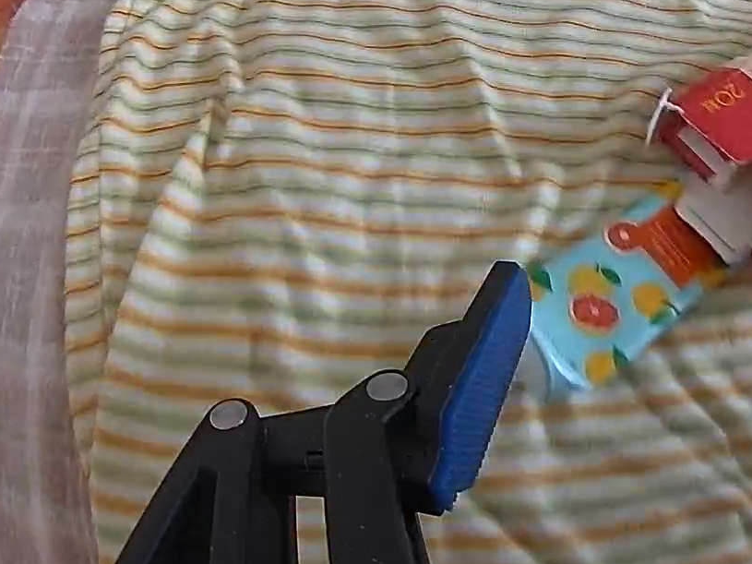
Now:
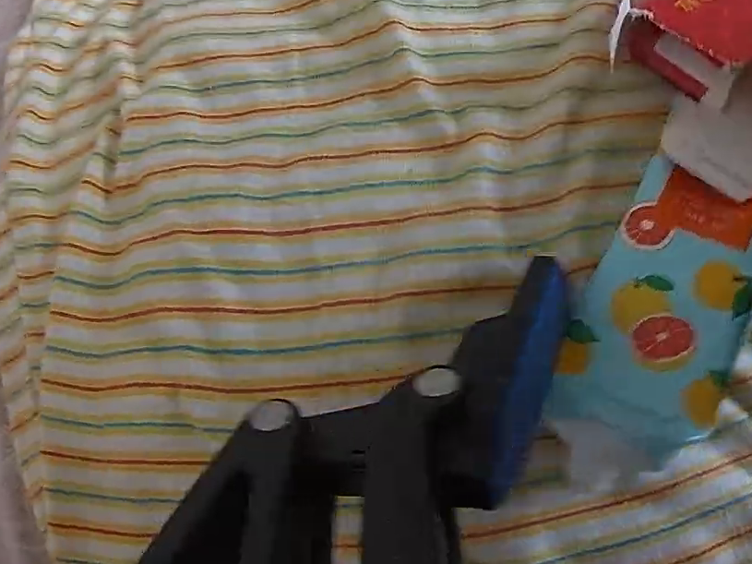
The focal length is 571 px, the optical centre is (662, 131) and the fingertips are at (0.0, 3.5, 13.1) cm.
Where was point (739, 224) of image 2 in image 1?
[689, 273]
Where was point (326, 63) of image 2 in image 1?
[416, 100]
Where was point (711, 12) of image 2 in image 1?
[727, 115]
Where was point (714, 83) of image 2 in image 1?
[720, 171]
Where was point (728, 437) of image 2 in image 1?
[695, 435]
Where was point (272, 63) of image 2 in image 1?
[370, 90]
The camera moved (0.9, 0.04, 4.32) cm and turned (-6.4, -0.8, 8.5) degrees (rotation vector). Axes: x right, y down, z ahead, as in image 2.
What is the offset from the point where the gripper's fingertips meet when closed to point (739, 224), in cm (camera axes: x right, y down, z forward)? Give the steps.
Match in image 1: (689, 273)
Lens distortion: too large to triangulate
Depth ≈ 12.7 cm
Right of the camera = (x − centre x) × depth / focal length = (739 − 662) × 12.7 / 571 = 1.7 cm
Down from the camera = (y − centre y) × depth / focal length = (224 − 131) × 12.7 / 571 = 2.1 cm
Offset = (right, down, depth) − fingertips = (1.7, 2.1, 12.7) − (0.0, 3.5, 13.1) = (1.7, -1.4, -0.4) cm
Would the fingertips close on that exact spot? maybe
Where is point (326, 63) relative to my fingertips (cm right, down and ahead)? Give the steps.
Match in image 1: (416, 100)
Lens distortion: too large to triangulate
Depth ≈ 13.1 cm
Right of the camera ≈ -8.9 cm
Down from the camera ≈ -1.8 cm
Offset = (right, down, depth) − fingertips = (-8.9, -1.8, 13.1) − (0.0, 3.5, 13.1) = (-8.9, -5.3, 0.0) cm
Would the fingertips close on that exact spot? no
